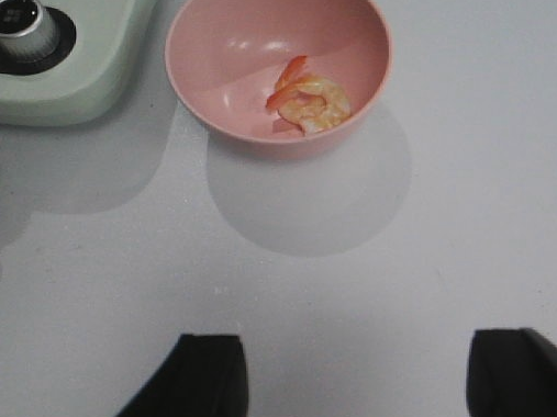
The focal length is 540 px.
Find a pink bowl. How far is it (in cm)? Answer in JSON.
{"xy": [236, 33], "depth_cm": 35.8}
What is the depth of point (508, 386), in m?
0.091
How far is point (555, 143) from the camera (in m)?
0.373
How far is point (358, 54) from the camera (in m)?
0.354
